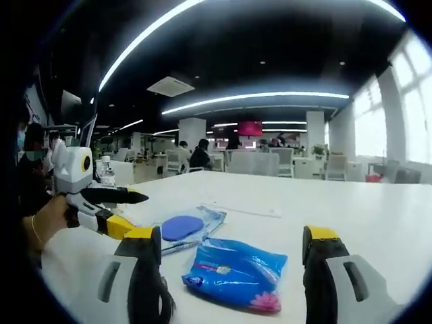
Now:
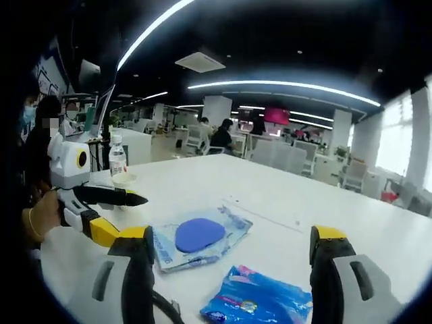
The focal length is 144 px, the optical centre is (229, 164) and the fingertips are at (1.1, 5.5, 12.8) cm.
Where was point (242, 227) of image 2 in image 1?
[218, 218]
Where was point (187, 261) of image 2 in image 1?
[172, 246]
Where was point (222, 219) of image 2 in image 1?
[201, 214]
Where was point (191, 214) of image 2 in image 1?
[173, 213]
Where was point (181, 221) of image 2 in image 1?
[165, 219]
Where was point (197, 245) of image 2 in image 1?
[180, 234]
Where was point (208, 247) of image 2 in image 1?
[189, 235]
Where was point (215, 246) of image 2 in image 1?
[196, 234]
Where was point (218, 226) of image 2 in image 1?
[197, 220]
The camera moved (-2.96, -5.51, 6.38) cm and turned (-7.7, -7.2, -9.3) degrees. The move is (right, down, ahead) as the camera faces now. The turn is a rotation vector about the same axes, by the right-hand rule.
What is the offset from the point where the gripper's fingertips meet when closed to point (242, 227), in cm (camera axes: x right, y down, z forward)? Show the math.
Same point in image 1: (218, 218)
Lens distortion: too large to triangulate
Depth by eye ≈ 29.7 cm
Right of the camera ≈ 2.8 cm
Down from the camera ≈ 14.2 cm
From the fingertips = (right, down, depth) − fingertips = (2.8, 14.2, 29.7) − (1.1, 5.5, 12.8) = (1.7, 8.7, 16.9) cm
Between the fingers? no
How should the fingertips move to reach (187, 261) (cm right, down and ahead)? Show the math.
Same point in image 1: (172, 246)
Lens distortion: too large to triangulate
Depth by eye ≈ 18.9 cm
Right of the camera ≈ -6.9 cm
Down from the camera ≈ 16.1 cm
From the fingertips = (right, down, depth) − fingertips = (-6.9, 16.1, 18.9) − (1.1, 5.5, 12.8) = (-8.0, 10.6, 6.1) cm
Between the fingers? no
